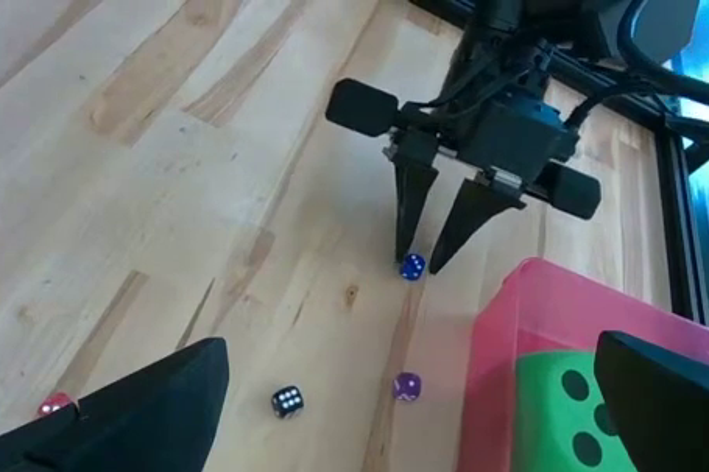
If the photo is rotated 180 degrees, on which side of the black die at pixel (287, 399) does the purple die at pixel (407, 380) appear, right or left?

Left.

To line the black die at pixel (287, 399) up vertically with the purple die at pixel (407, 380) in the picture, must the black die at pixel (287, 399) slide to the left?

No.

